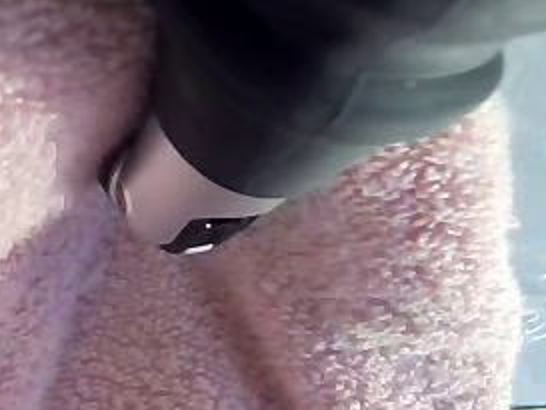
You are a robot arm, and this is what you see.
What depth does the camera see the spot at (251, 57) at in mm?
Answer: 74
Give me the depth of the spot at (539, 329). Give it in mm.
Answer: 227
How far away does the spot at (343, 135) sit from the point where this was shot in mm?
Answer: 81
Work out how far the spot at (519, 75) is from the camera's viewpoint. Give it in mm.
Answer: 215
